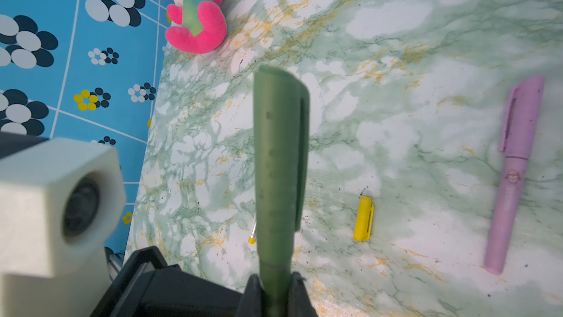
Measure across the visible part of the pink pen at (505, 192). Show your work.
Real size ≈ 13.6 cm
Opposite edges: (490, 272), (529, 77)
Size in pixels = √((529 − 490)² + (272 − 77)²) = 199 px
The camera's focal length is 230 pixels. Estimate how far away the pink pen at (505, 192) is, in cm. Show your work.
Distance from the camera = focal length × real size / size in pixels = 230 × 13.6 / 199 = 15.7 cm
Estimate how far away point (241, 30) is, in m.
0.411
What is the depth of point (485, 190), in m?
0.179
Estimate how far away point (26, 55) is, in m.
0.473
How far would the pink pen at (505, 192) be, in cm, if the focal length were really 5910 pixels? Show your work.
Distance from the camera = focal length × real size / size in pixels = 5910 × 13.6 / 199 = 403.9 cm
